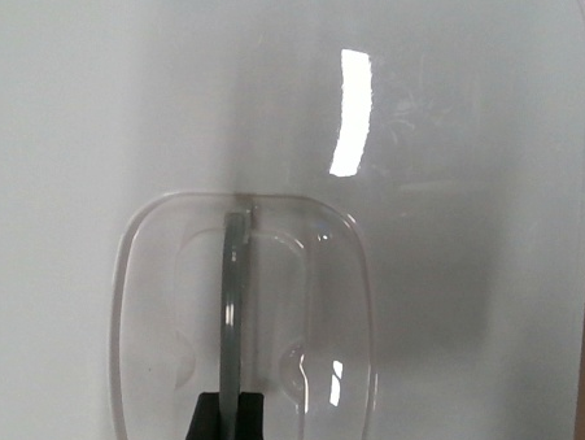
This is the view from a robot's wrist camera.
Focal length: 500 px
From where the picture was taken, the spot at 496,59 is about 189 millimetres away.
The spot at 514,168 sits 193 millimetres from the camera.
From the lens, the spot at 453,157 is about 191 millimetres away.
From the look of it, the spot at 383,329 is 194 millimetres from the camera.
The estimated depth of the spot at 520,24 from the camera is 187 millimetres.
